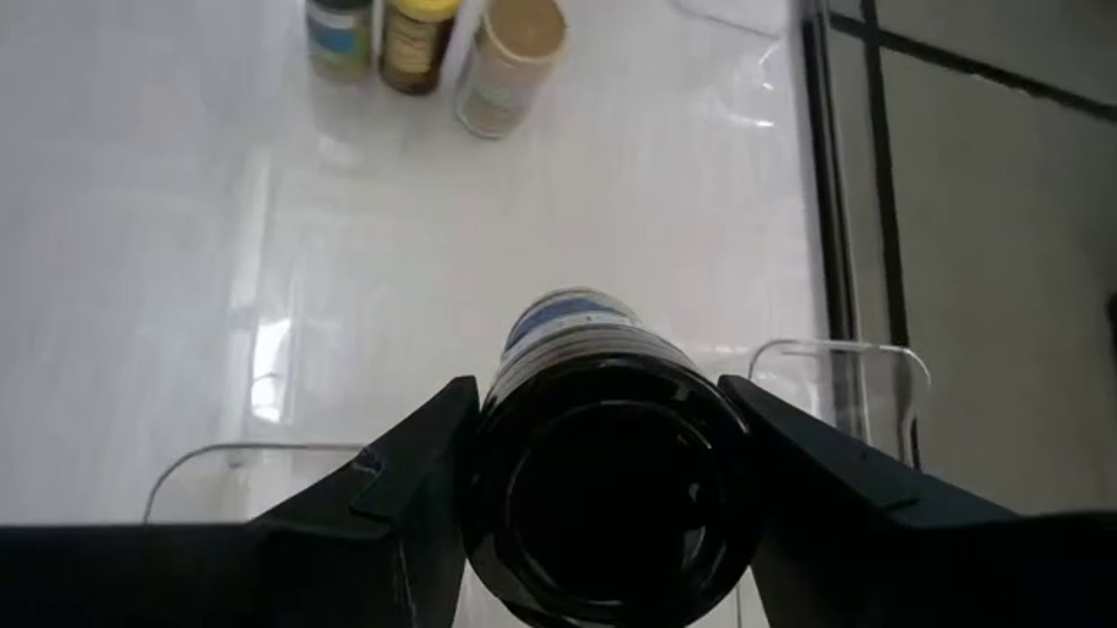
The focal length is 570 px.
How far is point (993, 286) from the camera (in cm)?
192.0
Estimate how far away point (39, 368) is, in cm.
33.9
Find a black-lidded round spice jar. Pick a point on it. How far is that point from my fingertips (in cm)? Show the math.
Where the fingertips would meet: pixel (609, 410), depth ≈ 10.9 cm
Black-lidded round spice jar: pixel (601, 457), depth ≈ 7.6 cm
Forward = object depth − fingertip depth = 7.6 − 10.9 = -3.3 cm
Right of the fingertips ≈ -0.4 cm
Down from the fingertips ≈ 0.1 cm
Straight-line distance = √(forward² + right² + down²) = √((-3.3)² + (-0.4)² + 0.1²) = 3.3 cm
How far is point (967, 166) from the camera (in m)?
1.976
